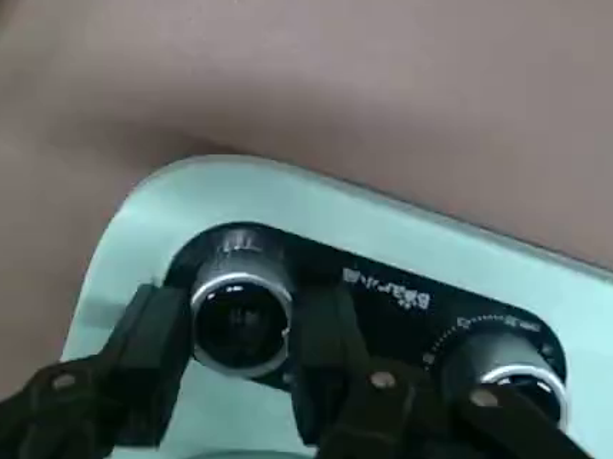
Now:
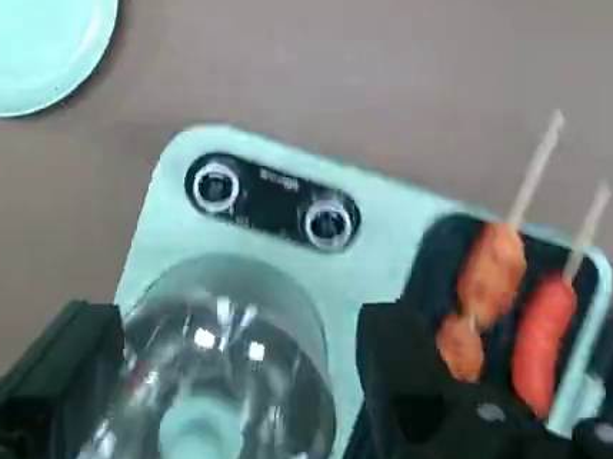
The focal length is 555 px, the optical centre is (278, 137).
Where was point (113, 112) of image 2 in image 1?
[10, 116]
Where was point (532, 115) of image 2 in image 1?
out of view
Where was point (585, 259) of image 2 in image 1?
out of view
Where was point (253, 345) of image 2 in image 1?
out of view
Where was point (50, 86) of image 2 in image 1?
out of view
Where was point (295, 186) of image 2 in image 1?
[421, 301]
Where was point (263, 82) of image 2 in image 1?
[325, 59]
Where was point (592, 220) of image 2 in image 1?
out of view
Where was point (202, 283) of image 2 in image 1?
out of view
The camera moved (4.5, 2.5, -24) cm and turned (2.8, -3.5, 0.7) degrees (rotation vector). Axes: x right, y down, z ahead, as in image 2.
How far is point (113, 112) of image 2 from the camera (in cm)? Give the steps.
Match in image 1: (10, 116)
Lens distortion: small
With the camera's turn undone = (10, 116) rotated by (-2.8, 3.5, -0.7) degrees = (51, 146)
Shift in x = 51 - 113 = -62 px
Pixels from centre = 51 - 278 = -227 px
Depth = (focal length * move right - pixels from centre * move ahead) / shift = (555 * 4.5 - (-227) * (-24)) / (-62) = (2497.5 - 5448) / (-62) = -2950.5 / (-62) = 47.6 cm
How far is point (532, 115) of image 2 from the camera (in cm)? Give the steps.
Match in image 1: out of view, so can't triangulate
Depth ≈ 45.9 cm
